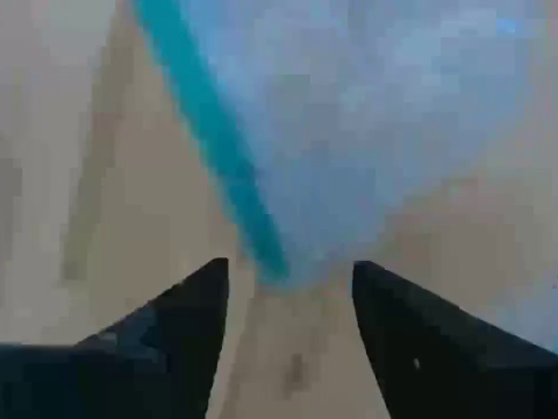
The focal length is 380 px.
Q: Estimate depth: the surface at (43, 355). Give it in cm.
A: The depth is 3.5cm.
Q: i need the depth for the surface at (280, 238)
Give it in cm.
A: Somewhere near 17.5cm.
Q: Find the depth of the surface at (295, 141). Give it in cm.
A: The surface at (295, 141) sits about 17.2cm away.
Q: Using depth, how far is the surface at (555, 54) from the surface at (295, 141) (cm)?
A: Just about 11.3cm.
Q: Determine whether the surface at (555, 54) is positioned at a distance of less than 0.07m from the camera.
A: No
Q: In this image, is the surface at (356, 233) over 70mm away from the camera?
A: Yes
